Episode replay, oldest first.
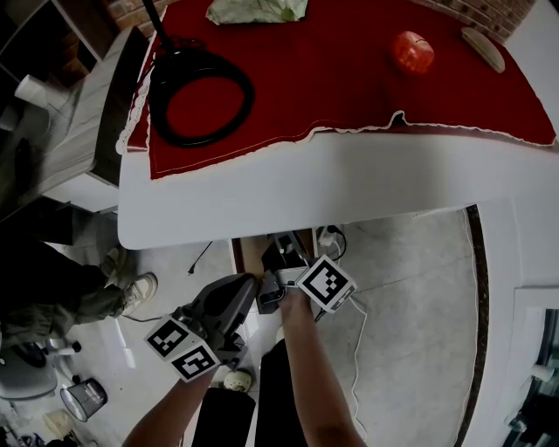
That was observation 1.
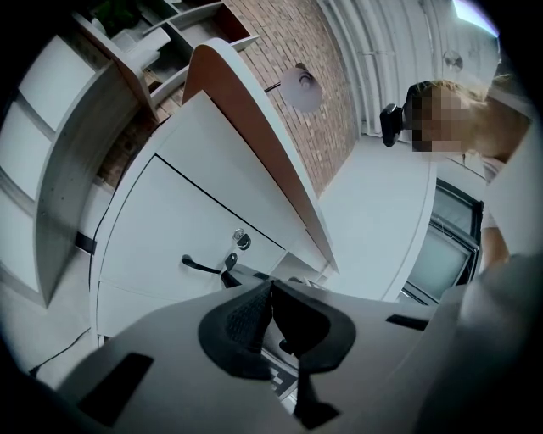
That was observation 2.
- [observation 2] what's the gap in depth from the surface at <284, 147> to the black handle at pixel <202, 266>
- 2.1 inches
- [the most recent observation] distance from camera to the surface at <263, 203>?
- 8.0 inches
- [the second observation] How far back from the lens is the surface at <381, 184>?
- 44.0 inches
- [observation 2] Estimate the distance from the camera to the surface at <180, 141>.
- 4.0 inches
